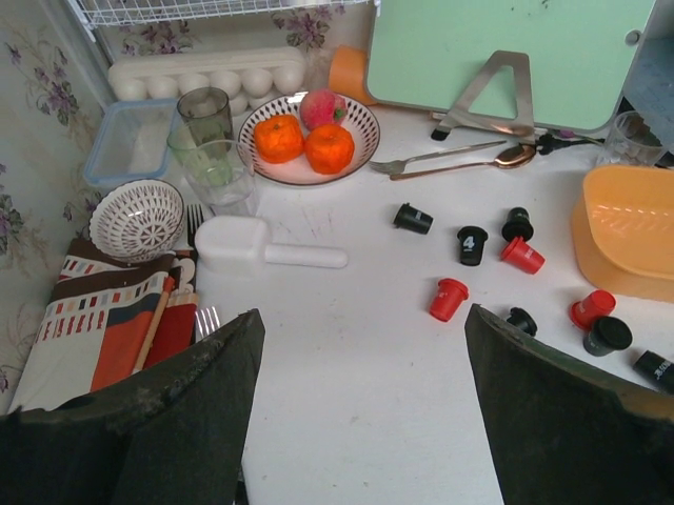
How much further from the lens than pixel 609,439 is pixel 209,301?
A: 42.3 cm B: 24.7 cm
A
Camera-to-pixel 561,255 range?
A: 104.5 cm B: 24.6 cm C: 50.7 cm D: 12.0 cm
C
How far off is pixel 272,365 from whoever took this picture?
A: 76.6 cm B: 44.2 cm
B
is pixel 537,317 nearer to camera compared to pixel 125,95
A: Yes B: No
A
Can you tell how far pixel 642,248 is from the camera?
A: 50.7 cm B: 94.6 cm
A
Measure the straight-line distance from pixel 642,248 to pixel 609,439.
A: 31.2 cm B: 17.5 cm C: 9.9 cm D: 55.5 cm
D
